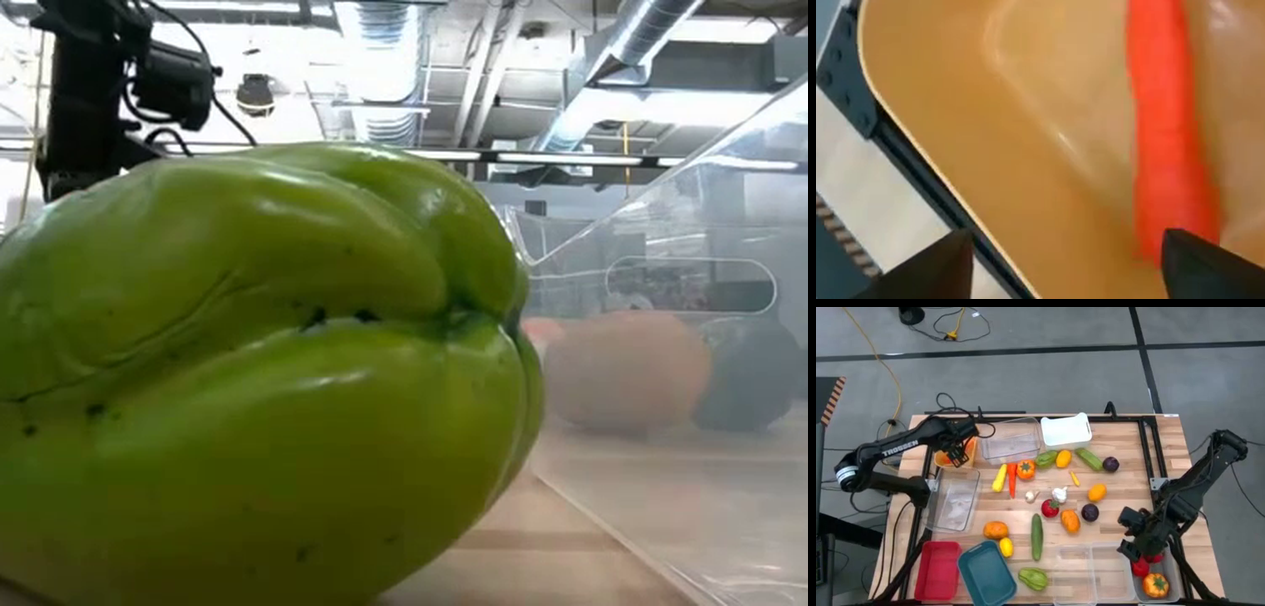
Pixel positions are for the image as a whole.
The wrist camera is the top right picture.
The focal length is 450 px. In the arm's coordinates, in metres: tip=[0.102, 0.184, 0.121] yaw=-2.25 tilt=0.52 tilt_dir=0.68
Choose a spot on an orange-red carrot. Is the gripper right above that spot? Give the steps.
Orange-red carrot: at (1166, 102)
Where the gripper would land: (1166, 167)
Gap right in the picture ≈ -0.001 m
Gap up in the picture ≈ 0.029 m
Picture right, in the arm's axes = (cos(yaw), sin(yaw)) = (cos(-2.25), sin(-2.25)) = (-0.628, -0.778)
Picture up, in the arm's axes = (-sin(yaw), cos(yaw)) = (0.778, -0.628)
Move = gap right × picture right + gap up × picture up = -0.001 × (-0.628, -0.778) + 0.029 × (0.778, -0.628) = (0.023, -0.017) m
Goal = tip + move = (0.102, 0.184) + (0.023, -0.017) = (0.125, 0.167) m
Length of the move = √(0.023² + (-0.017)²) = 0.029 m
Lined up (within 0.02 m)? 0.029 ≥ 0.02, so no
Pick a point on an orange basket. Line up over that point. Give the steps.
Orange basket: at (1036, 74)
Where the gripper would land: (1166, 167)
Gap right in the picture ≈ -0.078 m
Gap up in the picture ≈ 0.040 m
Picture right, in the arm's axes = (cos(yaw), sin(yaw)) = (cos(-2.25), sin(-2.25)) = (-0.628, -0.778)
Picture up, in the arm's axes = (-sin(yaw), cos(yaw)) = (0.778, -0.628)
Move = gap right × picture right + gap up × picture up = -0.078 × (-0.628, -0.778) + 0.040 × (0.778, -0.628) = (0.080, 0.036) m
Goal = tip + move = (0.102, 0.184) + (0.080, 0.036) = (0.182, 0.220) m
Length of the move = √(0.080² + 0.036²) = 0.088 m
Lined up before moving (within 0.02 m)? 0.088 ≥ 0.02, so no
